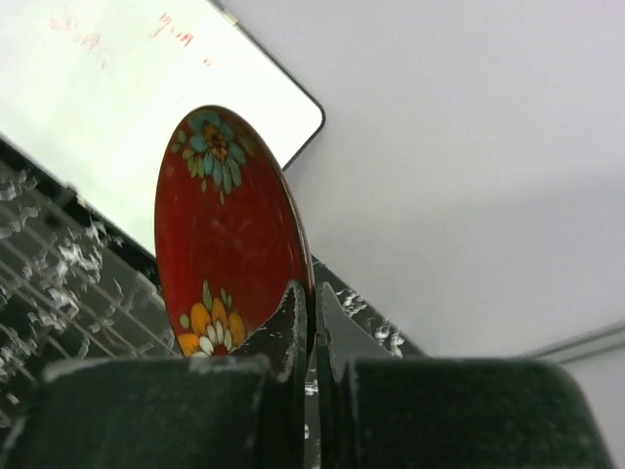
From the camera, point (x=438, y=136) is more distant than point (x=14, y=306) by 13 cm.
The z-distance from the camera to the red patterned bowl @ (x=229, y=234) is 19 cm.
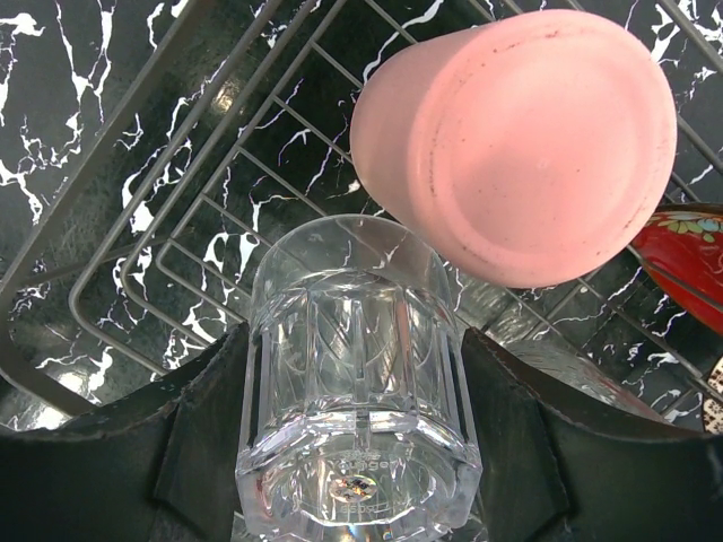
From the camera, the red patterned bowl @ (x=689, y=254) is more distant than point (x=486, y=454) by 10 cm.
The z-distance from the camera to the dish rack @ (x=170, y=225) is 25 cm.
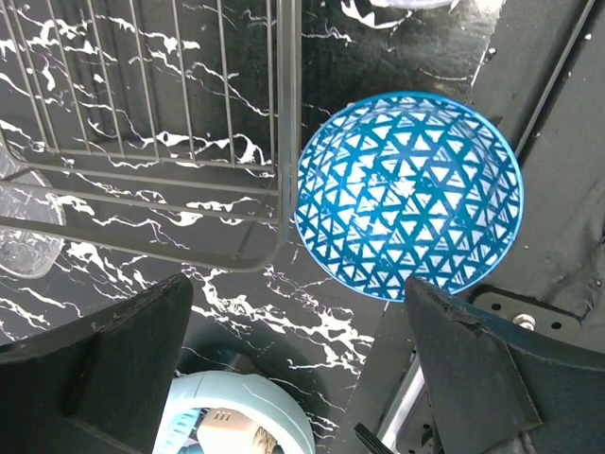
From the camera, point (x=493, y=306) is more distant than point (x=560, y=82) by 6 cm.
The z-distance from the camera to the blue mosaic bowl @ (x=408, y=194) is 23 cm.
